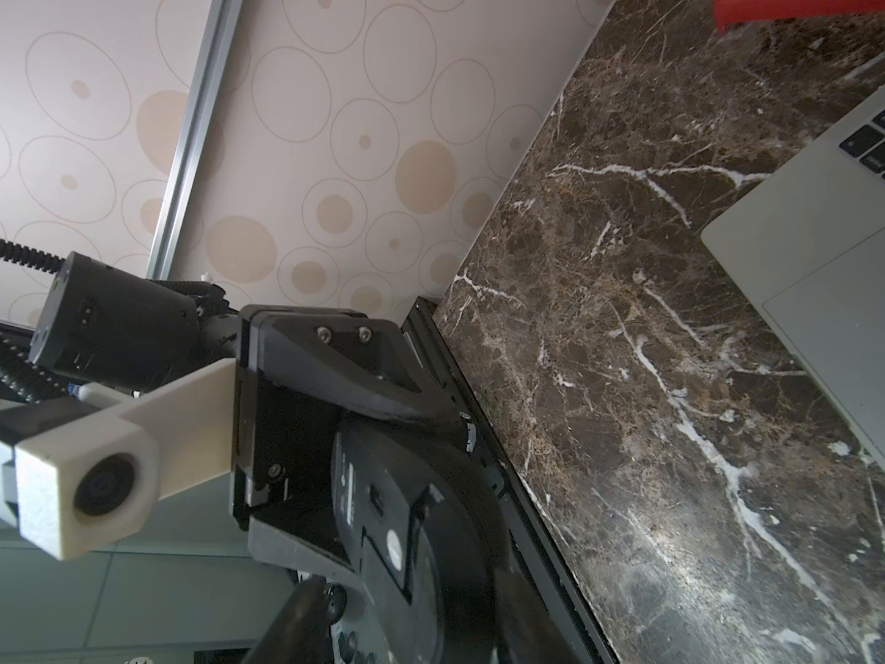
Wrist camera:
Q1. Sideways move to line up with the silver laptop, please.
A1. right 29.3 cm

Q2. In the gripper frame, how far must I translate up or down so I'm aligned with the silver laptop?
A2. up 3.1 cm

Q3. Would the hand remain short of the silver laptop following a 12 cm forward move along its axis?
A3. yes

